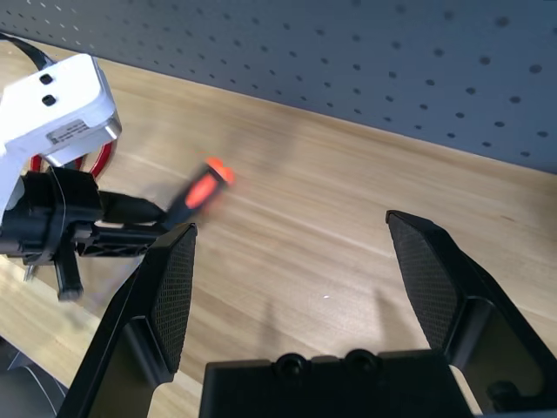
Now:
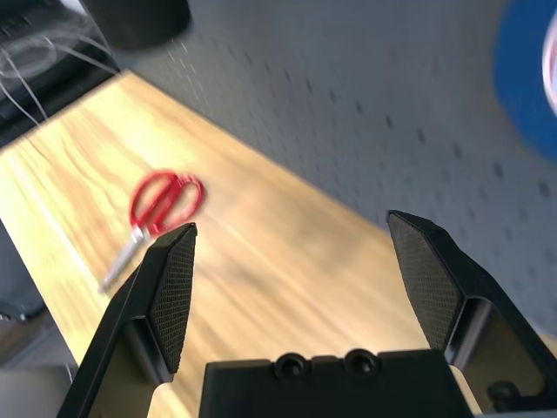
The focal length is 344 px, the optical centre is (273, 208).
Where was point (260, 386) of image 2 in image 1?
on the gripper
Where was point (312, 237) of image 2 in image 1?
[243, 142]
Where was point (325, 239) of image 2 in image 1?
[256, 141]
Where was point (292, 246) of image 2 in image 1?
[224, 158]
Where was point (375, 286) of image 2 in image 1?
[321, 171]
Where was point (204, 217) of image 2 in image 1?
[120, 160]
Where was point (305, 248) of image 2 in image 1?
[238, 157]
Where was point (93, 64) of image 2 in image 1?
out of view
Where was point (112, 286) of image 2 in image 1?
[42, 267]
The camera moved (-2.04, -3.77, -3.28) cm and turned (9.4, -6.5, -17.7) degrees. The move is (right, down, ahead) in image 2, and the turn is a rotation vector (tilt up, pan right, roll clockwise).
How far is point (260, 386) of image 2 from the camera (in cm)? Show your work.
Same point in image 1: it moves with the camera, so can't triangulate
Depth: about 6.1 cm
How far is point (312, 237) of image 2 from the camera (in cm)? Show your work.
Same point in image 1: (243, 142)
Lens distortion: small
Without the rotation = (243, 142) rotated by (-9.4, 6.5, 17.7) degrees = (294, 199)
Parallax in y = 199 - 237 = -38 px
Pixels from centre = 199 - 208 = -9 px
Depth = (focal length * move down - pixels from centre * move ahead) / parallax = (344 * (-3.77) - (-9) * (-3.28)) / (-38) = (-1296.88 - 29.52) / (-38) = -1326.4 / (-38) = 34.9 cm
